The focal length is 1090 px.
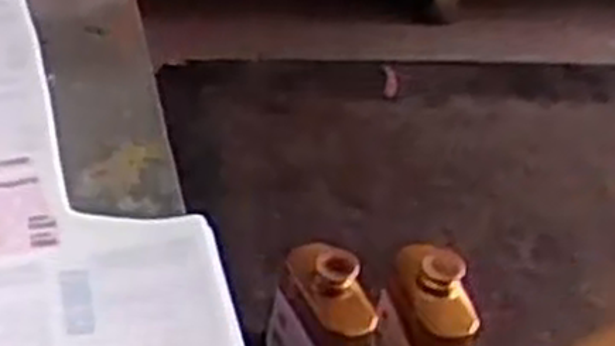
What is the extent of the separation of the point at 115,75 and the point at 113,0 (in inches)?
2.99

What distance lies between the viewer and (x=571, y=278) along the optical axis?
1.240m

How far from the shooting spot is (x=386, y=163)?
1.303 m

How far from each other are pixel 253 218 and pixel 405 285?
0.269 metres

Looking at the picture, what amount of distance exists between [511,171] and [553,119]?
0.430 ft

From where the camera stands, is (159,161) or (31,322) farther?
(159,161)

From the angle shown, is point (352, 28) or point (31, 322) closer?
point (31, 322)

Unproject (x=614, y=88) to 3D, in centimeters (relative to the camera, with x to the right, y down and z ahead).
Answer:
(38.8, -10.7, 147.1)

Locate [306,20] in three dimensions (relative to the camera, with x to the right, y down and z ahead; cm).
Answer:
(-0.4, -22.5, 163.3)

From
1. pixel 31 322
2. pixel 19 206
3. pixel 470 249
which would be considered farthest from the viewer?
pixel 470 249

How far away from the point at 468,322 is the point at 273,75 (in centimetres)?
47.6

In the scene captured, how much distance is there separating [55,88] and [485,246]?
75.6 cm

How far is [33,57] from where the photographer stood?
59.2 centimetres

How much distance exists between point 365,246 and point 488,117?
0.259 meters

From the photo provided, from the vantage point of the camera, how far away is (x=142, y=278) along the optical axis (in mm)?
493

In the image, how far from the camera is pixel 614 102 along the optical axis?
1.460 m

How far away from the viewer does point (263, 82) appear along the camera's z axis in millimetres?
1343

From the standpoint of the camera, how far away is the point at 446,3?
1640 millimetres

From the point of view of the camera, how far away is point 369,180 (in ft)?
4.223

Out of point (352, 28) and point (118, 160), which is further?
point (352, 28)

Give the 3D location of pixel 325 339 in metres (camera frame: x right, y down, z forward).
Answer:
(0.016, 0.148, 0.969)

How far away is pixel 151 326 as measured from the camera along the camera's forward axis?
0.475 metres

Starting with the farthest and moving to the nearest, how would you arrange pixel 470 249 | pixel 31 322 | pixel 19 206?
pixel 470 249, pixel 19 206, pixel 31 322
